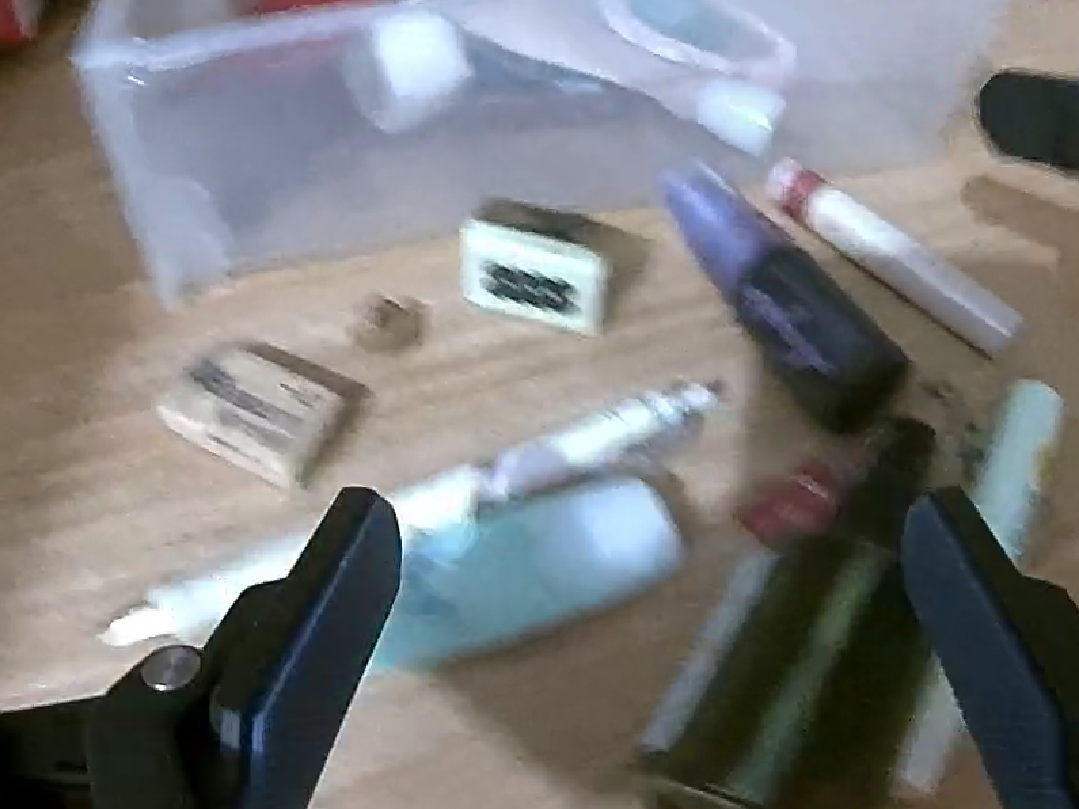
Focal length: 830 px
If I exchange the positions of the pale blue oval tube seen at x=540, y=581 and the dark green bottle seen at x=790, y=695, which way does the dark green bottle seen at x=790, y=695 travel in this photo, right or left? left
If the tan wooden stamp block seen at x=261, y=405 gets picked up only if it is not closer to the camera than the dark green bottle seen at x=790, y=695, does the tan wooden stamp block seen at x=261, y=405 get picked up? yes
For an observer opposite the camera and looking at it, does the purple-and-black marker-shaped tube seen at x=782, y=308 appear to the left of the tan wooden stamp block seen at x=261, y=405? yes
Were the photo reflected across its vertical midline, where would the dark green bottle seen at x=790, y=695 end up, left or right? left
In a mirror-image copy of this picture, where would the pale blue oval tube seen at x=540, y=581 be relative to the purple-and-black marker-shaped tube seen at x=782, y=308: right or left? right
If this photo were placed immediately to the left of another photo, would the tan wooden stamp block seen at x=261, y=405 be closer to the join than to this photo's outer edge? no
